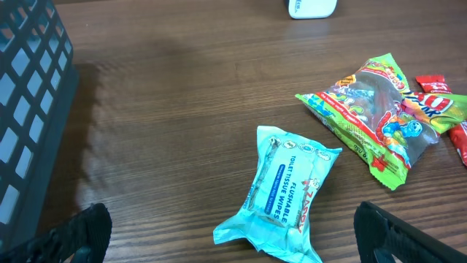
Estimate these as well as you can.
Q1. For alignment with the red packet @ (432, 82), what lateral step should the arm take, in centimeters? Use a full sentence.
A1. Lining my fingers up with the red packet @ (432, 82) takes a sideways move of 26.7 centimeters to the right.

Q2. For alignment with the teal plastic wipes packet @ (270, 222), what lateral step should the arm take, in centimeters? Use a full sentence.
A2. Lining my fingers up with the teal plastic wipes packet @ (270, 222) takes a sideways move of 2.7 centimeters to the right.

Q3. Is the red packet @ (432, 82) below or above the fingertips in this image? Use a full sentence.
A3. The red packet @ (432, 82) appears above the fingertips in the image.

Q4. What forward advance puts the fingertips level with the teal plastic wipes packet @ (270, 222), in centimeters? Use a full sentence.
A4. The gripper's remaining advance to be level with the teal plastic wipes packet @ (270, 222) is 5.5 centimeters.

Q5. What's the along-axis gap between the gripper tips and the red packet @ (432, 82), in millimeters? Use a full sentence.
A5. The remaining forward travel before the fingers are even with the red packet @ (432, 82) is 244 millimeters.

